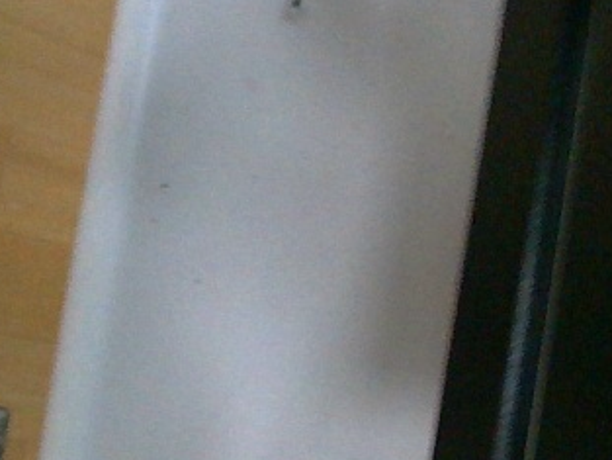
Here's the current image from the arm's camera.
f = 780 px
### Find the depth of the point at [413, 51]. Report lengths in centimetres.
31.5 centimetres

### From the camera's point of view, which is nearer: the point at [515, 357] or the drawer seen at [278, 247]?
the point at [515, 357]

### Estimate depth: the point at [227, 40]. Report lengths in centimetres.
26.7 centimetres

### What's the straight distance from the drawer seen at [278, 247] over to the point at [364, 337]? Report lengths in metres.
0.051 metres

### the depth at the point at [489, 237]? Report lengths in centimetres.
11.4 centimetres

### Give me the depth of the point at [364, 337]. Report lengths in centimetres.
29.5 centimetres

